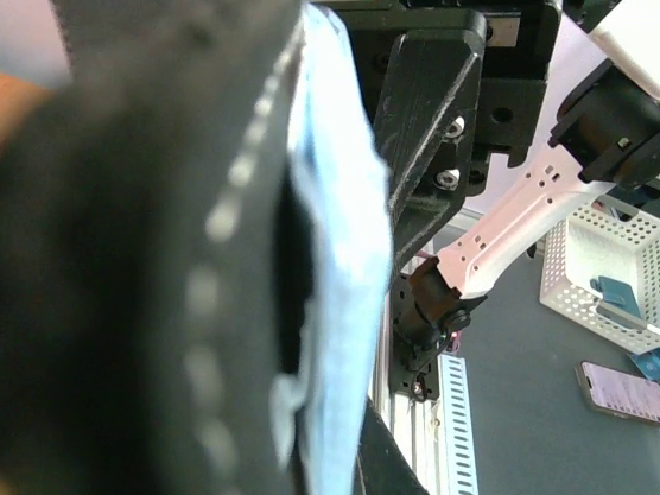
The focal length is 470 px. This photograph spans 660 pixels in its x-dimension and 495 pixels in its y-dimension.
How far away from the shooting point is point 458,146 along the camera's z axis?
14.5cm

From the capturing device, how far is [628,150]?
393 mm

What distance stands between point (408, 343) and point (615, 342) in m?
0.415

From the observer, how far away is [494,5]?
0.441 feet

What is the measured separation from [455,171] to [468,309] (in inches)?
17.93

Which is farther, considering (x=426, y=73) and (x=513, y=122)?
(x=513, y=122)

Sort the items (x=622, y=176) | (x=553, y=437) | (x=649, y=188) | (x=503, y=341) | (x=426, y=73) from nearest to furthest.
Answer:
(x=426, y=73)
(x=622, y=176)
(x=553, y=437)
(x=503, y=341)
(x=649, y=188)

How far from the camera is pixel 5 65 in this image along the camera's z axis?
752mm

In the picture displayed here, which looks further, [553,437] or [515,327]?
[515,327]

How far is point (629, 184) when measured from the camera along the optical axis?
1.365 feet

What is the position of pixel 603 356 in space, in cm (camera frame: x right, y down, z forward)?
(45.8, 18.3, 78.6)

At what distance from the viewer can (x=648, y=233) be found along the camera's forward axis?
0.934 m

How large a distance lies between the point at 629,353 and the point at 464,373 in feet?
1.160

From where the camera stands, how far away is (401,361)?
24.84 inches

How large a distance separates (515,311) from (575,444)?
8.45 inches

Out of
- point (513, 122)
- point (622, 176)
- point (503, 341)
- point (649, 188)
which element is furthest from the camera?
point (649, 188)

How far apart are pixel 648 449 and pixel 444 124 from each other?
0.801 meters

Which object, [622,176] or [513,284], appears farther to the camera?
[513,284]

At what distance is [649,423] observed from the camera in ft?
2.375

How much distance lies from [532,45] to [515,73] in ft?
0.034

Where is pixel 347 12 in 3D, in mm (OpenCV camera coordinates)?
(5, -68, 136)

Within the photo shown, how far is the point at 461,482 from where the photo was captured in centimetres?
56.2

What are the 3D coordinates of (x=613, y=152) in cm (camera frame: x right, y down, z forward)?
(24.1, -8.1, 40.3)
